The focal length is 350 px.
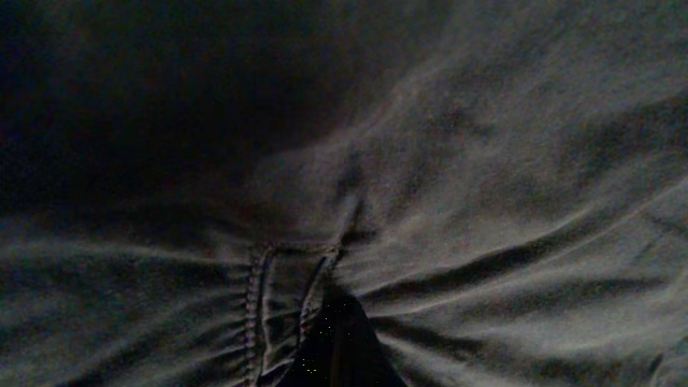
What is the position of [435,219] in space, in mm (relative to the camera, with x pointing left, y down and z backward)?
(-23, 7, -89)

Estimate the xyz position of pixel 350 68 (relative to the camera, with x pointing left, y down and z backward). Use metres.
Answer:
(-0.001, -0.025, -0.068)

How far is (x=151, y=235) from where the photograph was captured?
73mm

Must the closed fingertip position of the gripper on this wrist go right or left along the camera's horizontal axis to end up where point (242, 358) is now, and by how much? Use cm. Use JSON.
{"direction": "left", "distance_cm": 2.6}

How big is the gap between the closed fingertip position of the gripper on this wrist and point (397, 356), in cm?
2.6

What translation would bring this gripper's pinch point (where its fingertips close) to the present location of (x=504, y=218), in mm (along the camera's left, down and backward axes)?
(-45, -27, -1)

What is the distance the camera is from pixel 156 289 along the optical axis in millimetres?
78

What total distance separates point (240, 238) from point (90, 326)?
0.128ft

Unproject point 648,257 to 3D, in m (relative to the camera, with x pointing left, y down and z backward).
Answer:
(-0.111, 0.023, -0.126)

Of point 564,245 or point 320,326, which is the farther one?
point 564,245

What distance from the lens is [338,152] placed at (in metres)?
0.075

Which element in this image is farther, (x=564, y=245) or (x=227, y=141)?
(x=564, y=245)

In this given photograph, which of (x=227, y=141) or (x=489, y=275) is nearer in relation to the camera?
(x=227, y=141)

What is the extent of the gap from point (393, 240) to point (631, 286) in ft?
0.347

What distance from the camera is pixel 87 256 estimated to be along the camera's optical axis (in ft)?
0.229

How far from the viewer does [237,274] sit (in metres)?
0.082

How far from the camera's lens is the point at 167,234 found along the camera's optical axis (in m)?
0.074

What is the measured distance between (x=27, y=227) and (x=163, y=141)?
3.0 centimetres

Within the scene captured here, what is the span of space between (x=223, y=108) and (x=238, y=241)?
3.0 cm

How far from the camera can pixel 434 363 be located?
0.373ft

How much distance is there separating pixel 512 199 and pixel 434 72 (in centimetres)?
4.3

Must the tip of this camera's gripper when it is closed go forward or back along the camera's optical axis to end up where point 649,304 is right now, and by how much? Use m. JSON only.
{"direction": "forward", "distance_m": 0.040}

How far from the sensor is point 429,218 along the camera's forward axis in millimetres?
89

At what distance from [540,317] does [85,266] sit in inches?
5.21

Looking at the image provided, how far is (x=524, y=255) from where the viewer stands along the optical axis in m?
0.105
